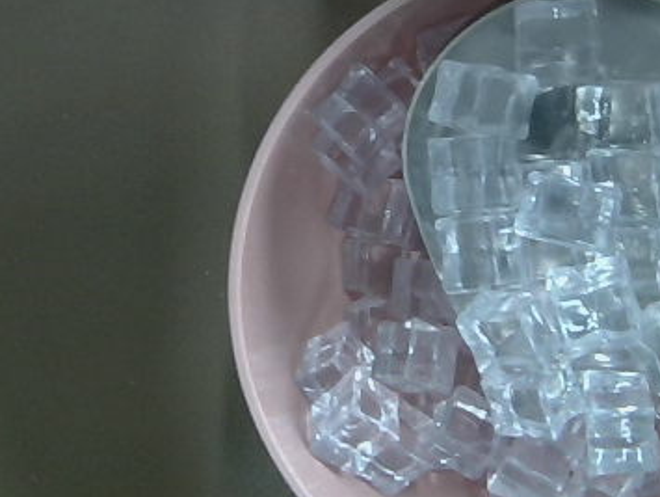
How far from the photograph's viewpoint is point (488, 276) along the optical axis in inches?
10.51

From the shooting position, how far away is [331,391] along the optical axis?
29.1 cm

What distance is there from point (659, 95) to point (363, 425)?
139 millimetres

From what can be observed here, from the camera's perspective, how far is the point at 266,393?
0.263 metres

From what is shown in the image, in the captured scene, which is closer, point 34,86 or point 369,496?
point 369,496

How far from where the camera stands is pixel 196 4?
33.8 cm

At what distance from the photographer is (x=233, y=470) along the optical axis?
1.158 ft

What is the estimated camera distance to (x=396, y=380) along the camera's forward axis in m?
0.299

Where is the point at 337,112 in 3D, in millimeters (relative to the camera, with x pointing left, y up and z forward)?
(-2, 45, 282)

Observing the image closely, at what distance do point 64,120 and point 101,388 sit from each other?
0.108 meters

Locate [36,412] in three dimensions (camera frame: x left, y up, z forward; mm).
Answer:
(117, -65, 346)

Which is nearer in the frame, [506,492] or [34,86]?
[506,492]

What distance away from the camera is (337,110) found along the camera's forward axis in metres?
0.282

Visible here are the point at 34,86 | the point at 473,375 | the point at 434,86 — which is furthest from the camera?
the point at 34,86

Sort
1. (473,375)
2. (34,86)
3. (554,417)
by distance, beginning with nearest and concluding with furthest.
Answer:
1. (554,417)
2. (473,375)
3. (34,86)

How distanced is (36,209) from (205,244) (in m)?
0.069

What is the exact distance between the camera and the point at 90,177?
0.341 metres

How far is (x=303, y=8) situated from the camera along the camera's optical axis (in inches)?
13.44

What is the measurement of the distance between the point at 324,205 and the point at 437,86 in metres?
0.083

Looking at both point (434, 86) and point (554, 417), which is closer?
point (434, 86)

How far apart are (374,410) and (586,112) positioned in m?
0.117

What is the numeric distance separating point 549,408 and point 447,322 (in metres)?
0.045

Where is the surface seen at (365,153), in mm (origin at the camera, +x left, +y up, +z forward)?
(-12, 32, 290)
